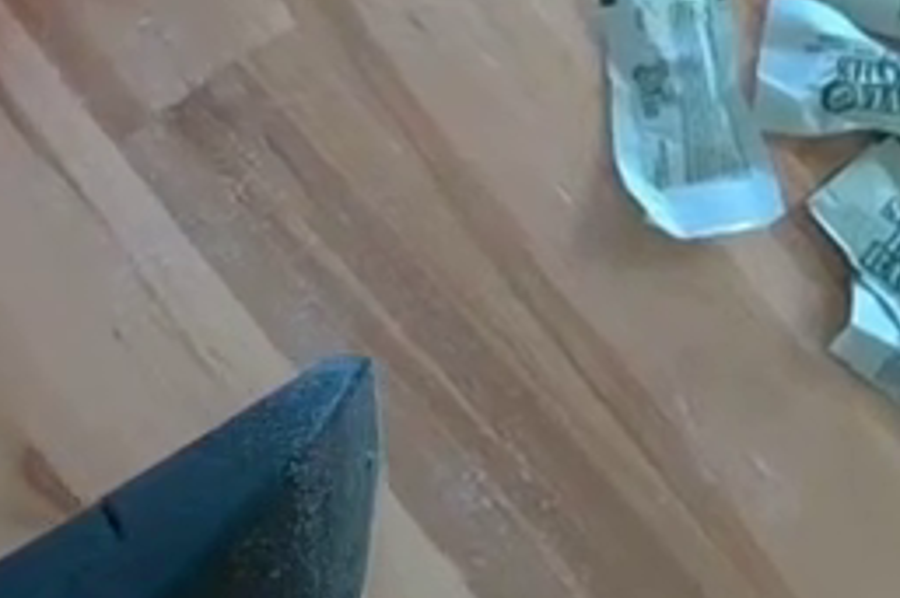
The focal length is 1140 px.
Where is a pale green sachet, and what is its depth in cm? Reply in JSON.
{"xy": [691, 162], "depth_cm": 25.0}
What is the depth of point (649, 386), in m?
0.241
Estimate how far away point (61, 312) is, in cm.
21.2
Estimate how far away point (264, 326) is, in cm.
22.1
